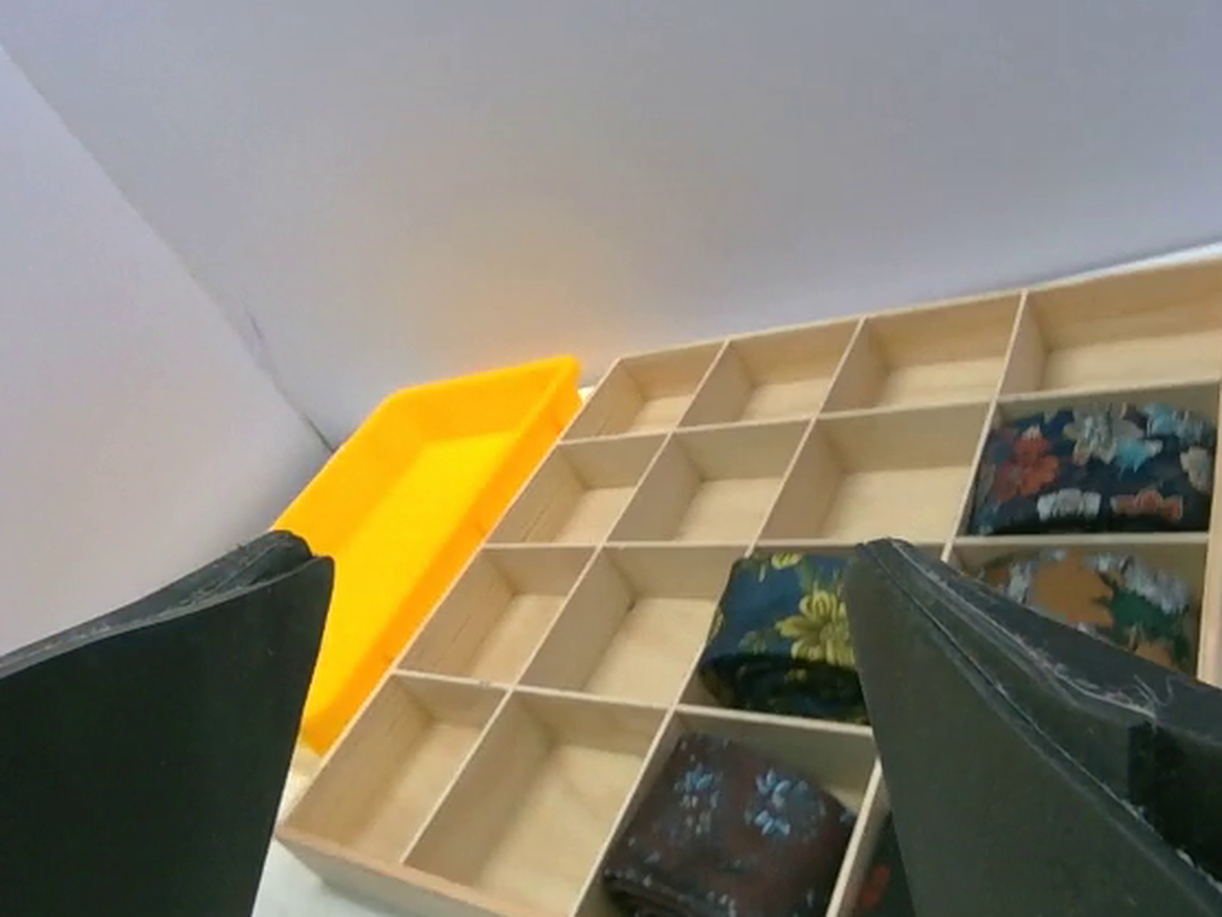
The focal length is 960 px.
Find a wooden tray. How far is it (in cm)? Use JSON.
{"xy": [785, 438], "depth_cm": 61.5}
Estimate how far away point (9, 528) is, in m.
0.831
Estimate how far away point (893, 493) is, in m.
0.573
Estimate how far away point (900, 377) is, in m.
0.661
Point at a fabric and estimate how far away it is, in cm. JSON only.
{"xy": [721, 865], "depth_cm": 36.0}
